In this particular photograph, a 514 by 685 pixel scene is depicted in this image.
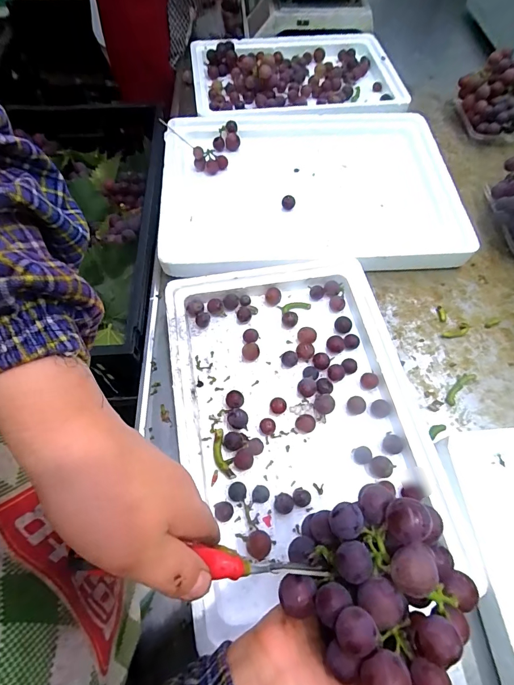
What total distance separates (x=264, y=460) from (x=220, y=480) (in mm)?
57

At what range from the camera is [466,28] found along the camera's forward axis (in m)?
1.02

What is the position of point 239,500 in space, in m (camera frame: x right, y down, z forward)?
(-0.020, 0.180, 0.407)

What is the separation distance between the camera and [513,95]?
71.9 cm

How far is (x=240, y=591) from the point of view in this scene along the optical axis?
387 mm

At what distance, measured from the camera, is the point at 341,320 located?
52.7 centimetres

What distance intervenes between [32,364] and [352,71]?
0.97 metres

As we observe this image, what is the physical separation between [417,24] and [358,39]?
1.795 feet

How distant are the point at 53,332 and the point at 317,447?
14.19 inches

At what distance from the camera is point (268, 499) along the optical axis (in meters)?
0.41

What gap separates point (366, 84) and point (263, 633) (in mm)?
992

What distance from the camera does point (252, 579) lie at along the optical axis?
39.9 centimetres

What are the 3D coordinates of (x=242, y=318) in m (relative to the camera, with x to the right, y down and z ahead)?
(-0.021, -0.035, 0.525)

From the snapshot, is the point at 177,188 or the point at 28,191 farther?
the point at 177,188

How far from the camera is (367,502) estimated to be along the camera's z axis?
262 mm

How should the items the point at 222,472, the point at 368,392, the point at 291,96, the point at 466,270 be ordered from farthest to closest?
1. the point at 291,96
2. the point at 466,270
3. the point at 368,392
4. the point at 222,472

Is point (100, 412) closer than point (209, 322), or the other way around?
point (100, 412)

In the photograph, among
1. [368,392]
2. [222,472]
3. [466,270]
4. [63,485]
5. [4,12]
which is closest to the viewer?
[63,485]

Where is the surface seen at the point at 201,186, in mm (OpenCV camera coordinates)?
(-103, -290, 665)

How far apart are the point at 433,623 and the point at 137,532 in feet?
0.67

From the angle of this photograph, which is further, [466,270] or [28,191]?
[466,270]

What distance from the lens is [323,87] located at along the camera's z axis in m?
0.79

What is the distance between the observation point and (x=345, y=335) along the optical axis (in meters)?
0.52
